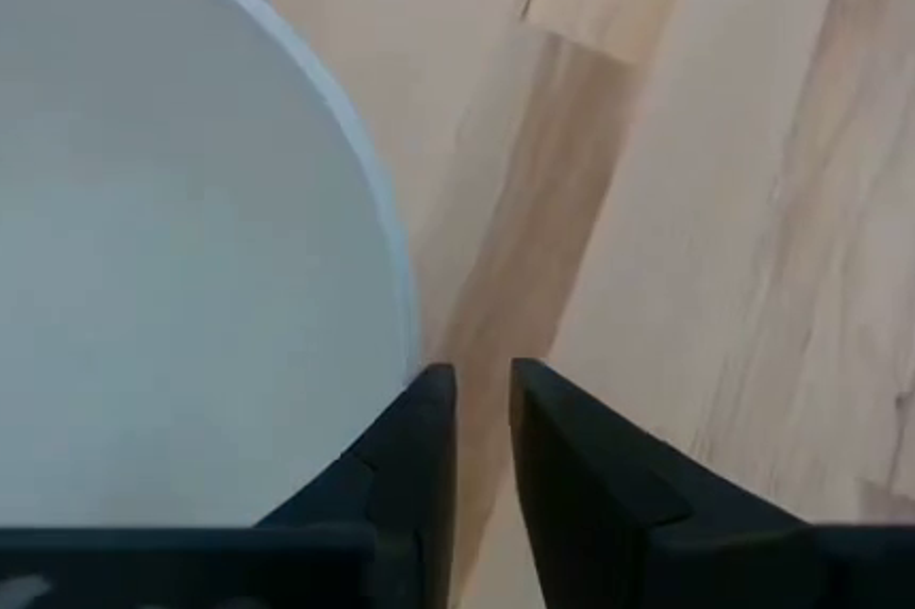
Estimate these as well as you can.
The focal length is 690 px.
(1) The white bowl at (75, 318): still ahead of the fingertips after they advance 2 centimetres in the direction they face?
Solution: yes
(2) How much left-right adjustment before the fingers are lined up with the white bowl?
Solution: 9.3 centimetres left, roughly.
